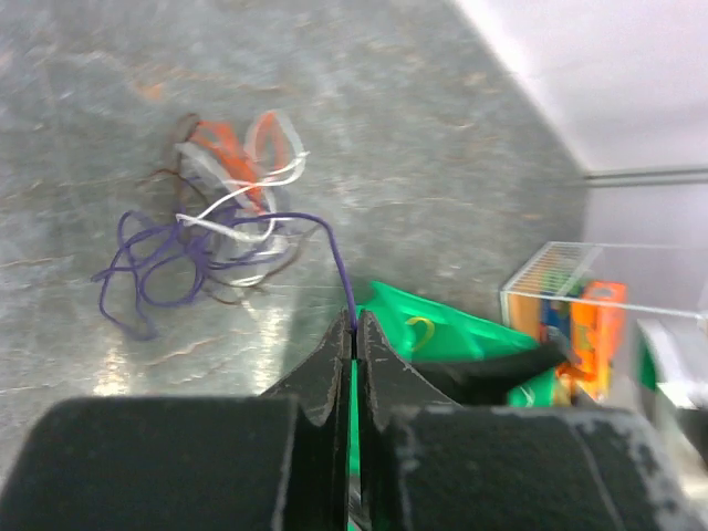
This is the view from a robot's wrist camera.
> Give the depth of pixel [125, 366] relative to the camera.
The z-distance from the camera to pixel [125, 366] is 10.9 in.
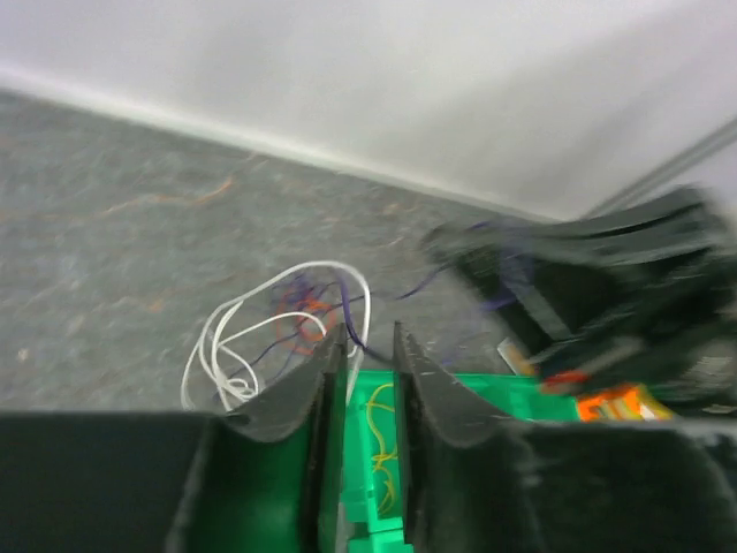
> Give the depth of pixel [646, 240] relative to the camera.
The z-distance from the camera to pixel [646, 240] is 7.3 in.
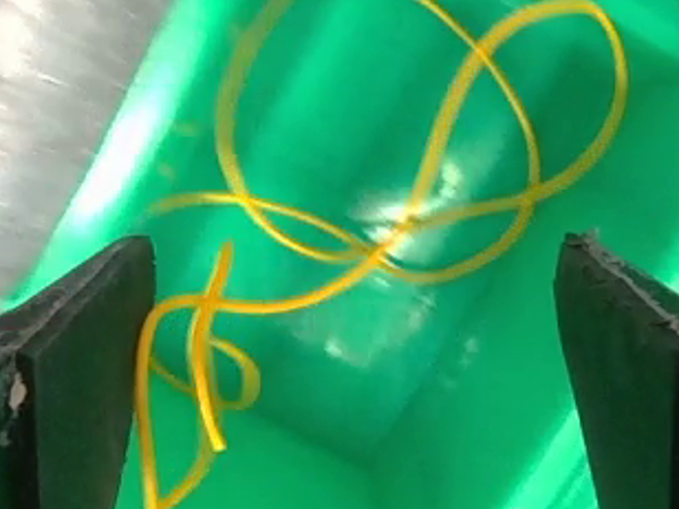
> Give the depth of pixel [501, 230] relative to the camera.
The z-distance from the camera to pixel [501, 230] is 10.0 in.
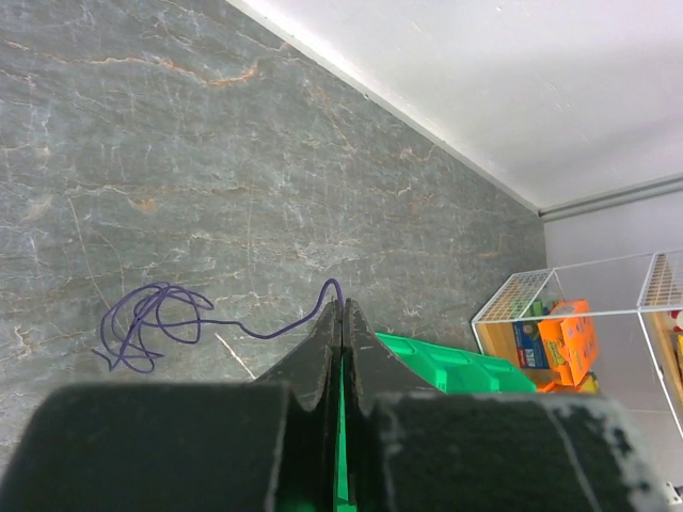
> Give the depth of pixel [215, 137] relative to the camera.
The z-distance from the camera to pixel [215, 137] is 17.0 in.
